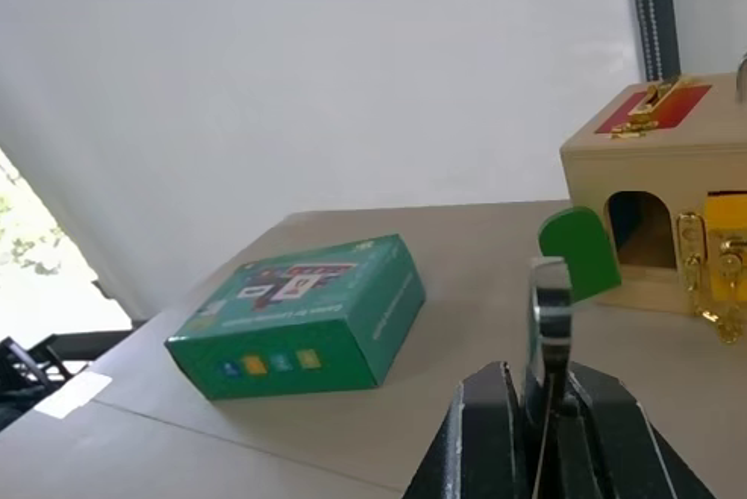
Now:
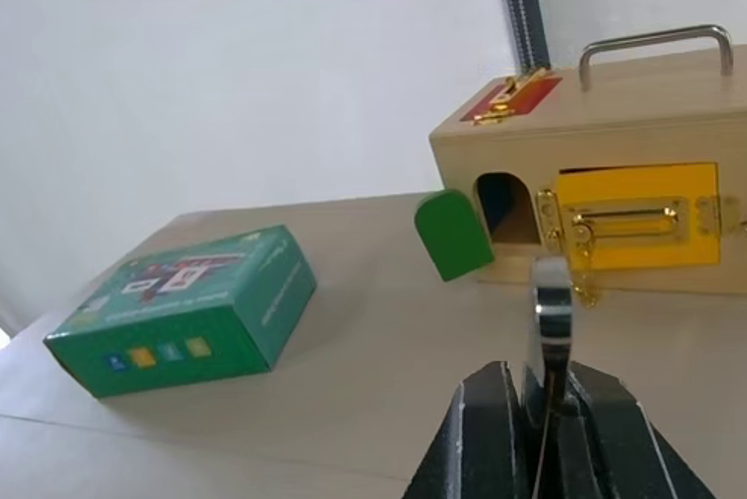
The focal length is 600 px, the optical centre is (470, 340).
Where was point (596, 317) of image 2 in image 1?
[737, 354]
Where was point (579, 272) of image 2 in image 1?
[721, 303]
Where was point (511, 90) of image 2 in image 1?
[653, 99]
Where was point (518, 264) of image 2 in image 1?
[647, 289]
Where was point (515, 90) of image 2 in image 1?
[658, 99]
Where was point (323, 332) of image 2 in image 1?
[432, 350]
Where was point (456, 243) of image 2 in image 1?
[582, 265]
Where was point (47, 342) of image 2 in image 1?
[168, 344]
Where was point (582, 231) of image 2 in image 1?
[731, 260]
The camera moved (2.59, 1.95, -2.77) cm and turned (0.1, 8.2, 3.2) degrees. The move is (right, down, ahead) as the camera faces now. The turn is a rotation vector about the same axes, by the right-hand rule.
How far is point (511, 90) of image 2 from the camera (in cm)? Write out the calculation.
Same point in image 1: (653, 99)
Lens distortion: small
Corrected for the turn = (653, 99) rotated by (-0.1, -8.2, -3.2) degrees = (549, 100)
Shift in x = 549 - 511 = 38 px
Pixels from centre = 549 - 470 = 79 px
Depth = (focal length × move right - pixels from centre × move ahead) / shift = (600 × 2.59 - 79 × (-2.77)) / 38 = (1554 - (-218.83)) / 38 = 1772.83 / 38 = 46.7 cm
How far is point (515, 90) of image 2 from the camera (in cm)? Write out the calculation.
Same point in image 1: (658, 99)
Lens distortion: small
Corrected for the turn = (658, 99) rotated by (-0.1, -8.2, -3.2) degrees = (554, 100)
Shift in x = 554 - 515 = 39 px
Pixels from centre = 554 - 470 = 84 px
Depth = (focal length × move right - pixels from centre × move ahead) / shift = (600 × 2.59 - 84 × (-2.77)) / 39 = (1554 - (-232.68)) / 39 = 1786.68 / 39 = 45.8 cm
